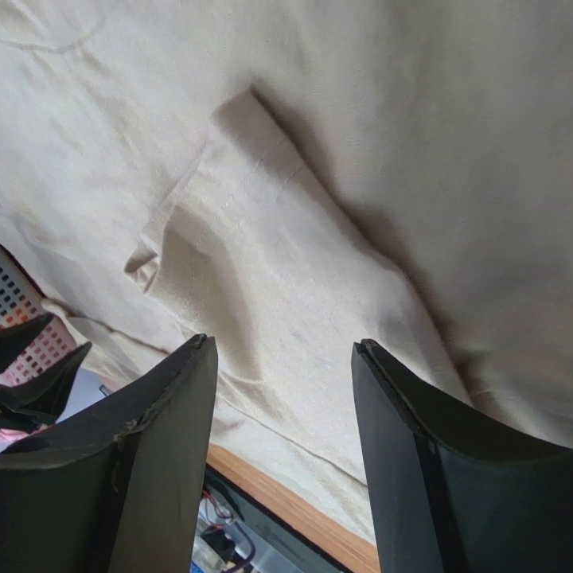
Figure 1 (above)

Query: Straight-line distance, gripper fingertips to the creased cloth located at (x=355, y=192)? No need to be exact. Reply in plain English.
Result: 5 centimeters in a straight line.
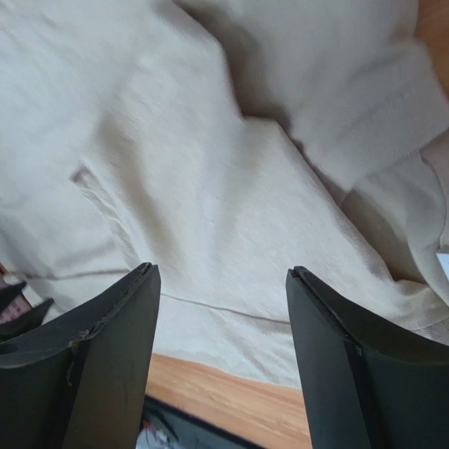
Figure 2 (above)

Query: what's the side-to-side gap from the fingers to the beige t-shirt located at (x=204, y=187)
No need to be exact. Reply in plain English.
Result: Probably 1 centimeter left.
